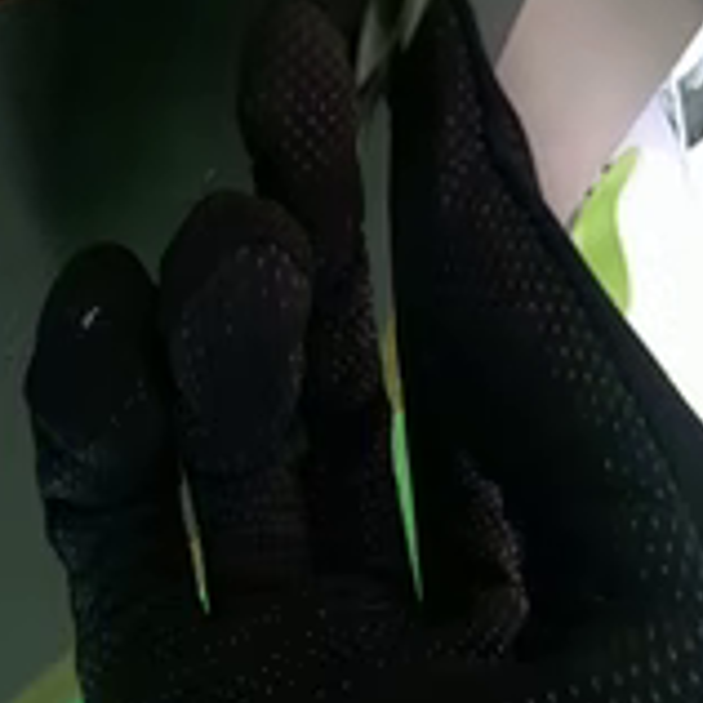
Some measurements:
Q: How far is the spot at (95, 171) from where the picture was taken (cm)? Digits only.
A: 10.0
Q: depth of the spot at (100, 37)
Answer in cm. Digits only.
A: 8.4
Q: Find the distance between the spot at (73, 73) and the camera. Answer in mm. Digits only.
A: 85
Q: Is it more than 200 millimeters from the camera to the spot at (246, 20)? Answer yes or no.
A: No
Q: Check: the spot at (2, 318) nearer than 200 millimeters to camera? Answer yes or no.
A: Yes
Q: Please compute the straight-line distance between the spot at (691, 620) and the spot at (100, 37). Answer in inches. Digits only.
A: 3.9
